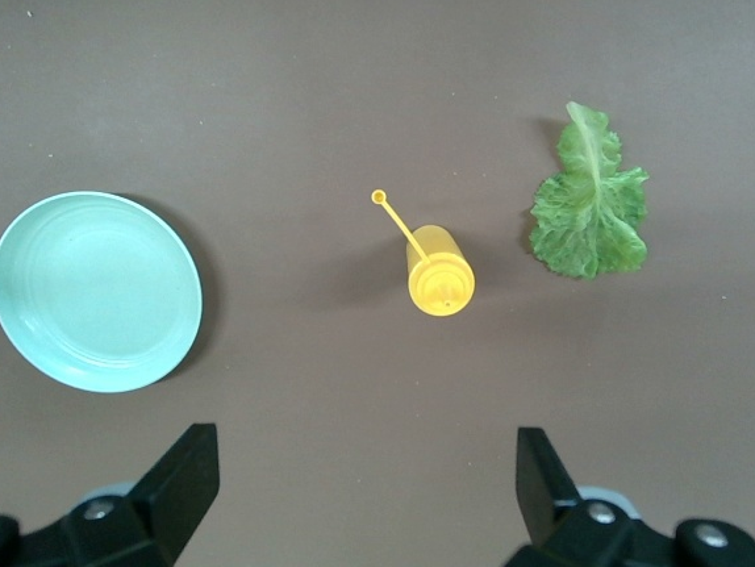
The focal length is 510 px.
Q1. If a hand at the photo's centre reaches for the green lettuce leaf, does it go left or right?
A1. right

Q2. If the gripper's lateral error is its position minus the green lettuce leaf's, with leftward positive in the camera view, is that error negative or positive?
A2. positive

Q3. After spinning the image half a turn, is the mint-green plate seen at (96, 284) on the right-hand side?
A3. yes

